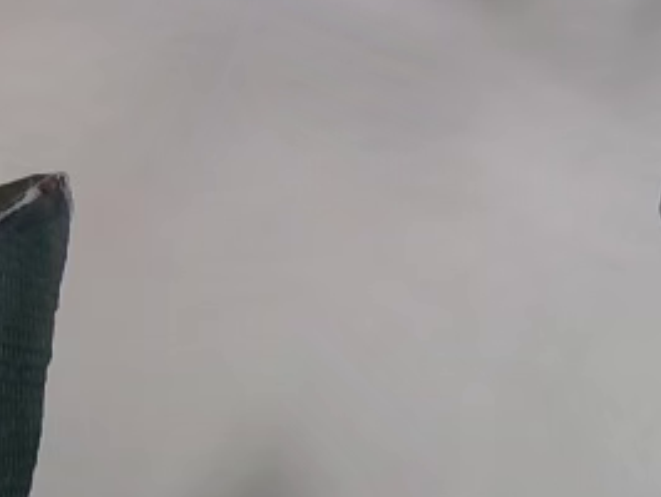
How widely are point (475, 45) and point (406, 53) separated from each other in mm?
17

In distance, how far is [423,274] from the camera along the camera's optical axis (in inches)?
6.89

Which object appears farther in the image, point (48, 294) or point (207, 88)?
point (207, 88)

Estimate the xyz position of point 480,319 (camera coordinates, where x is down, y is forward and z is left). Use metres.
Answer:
(0.012, 0.170, -0.025)

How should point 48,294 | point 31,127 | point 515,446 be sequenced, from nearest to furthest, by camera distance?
point 48,294 < point 515,446 < point 31,127

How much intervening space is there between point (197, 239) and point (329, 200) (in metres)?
0.03

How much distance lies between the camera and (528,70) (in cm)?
21.8

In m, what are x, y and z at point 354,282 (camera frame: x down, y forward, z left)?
(0.006, 0.172, -0.004)

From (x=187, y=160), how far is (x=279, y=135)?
0.02 metres

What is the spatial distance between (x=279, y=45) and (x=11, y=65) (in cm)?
5.8

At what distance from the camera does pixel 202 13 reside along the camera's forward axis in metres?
0.22

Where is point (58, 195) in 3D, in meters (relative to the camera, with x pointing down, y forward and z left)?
(-0.006, 0.100, 0.028)

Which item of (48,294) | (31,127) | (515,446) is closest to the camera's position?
(48,294)

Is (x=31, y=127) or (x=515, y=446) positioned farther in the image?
(x=31, y=127)

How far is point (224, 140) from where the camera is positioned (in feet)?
0.63

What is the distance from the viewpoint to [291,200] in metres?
0.18

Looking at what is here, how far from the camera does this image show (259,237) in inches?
6.95

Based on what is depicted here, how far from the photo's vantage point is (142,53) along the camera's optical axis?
208 millimetres

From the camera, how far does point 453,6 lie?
233 mm

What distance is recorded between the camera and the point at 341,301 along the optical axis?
0.553ft

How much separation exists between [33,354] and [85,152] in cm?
10.0

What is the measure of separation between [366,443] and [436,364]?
0.02 metres

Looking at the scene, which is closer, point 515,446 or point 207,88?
point 515,446
